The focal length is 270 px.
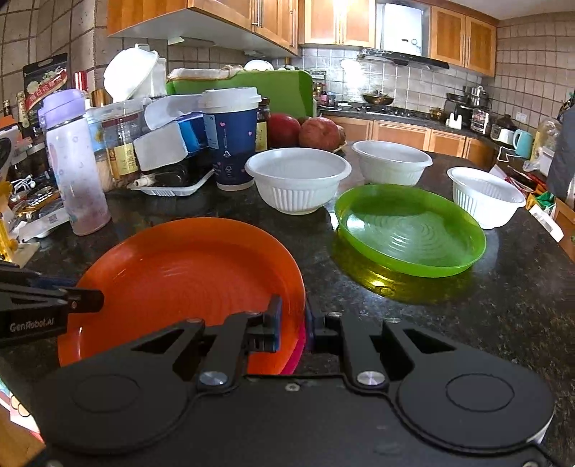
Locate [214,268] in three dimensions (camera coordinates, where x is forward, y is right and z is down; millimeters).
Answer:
(199, -62, 25)

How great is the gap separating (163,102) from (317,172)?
0.927 feet

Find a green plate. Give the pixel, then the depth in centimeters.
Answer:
[410, 230], 31.2 centimeters

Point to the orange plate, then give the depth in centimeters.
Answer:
(187,280), 19.2 centimeters

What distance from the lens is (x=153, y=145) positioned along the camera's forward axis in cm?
36.6

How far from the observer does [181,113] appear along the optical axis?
1.348ft

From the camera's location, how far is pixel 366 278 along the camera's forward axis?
0.24 metres

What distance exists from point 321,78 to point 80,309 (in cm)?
319.2

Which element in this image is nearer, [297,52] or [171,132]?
[171,132]

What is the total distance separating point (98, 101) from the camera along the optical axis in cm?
43.9

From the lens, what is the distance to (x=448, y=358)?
5.8cm

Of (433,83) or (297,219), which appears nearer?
(297,219)

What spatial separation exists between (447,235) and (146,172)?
0.47 metres

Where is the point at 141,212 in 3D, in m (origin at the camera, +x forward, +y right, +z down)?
(0.350, -0.227, -0.035)

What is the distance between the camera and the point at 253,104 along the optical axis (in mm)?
345

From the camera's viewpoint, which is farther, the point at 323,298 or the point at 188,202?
the point at 188,202

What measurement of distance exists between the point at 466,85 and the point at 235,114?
11.445 feet

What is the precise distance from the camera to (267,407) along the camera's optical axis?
1.87 inches

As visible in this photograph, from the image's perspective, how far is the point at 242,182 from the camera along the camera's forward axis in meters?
0.40
